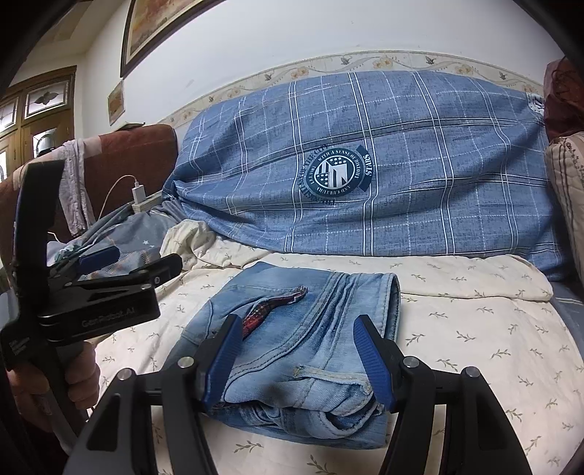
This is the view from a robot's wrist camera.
Prompt: If you stretched a string from point (222, 155) straight to the cream leaf-print sheet near (474, 329), how long would it be (centimetres)?
Response: 65

Prompt: If you stretched a string from point (369, 373) straight to point (268, 311), how long would it be (centimetres)?
Response: 14

Prompt: If you stretched a string from point (407, 264) straight to point (298, 239), how long would it be (centimetres)?
Response: 22

Prompt: If you stretched a string from point (213, 213) straight to point (358, 178), how long would it be (centimetres)?
Response: 36

Prompt: Point (369, 373) nearer to the lens than the cream leaf-print sheet near (474, 329)? (yes/no)
Response: Yes.

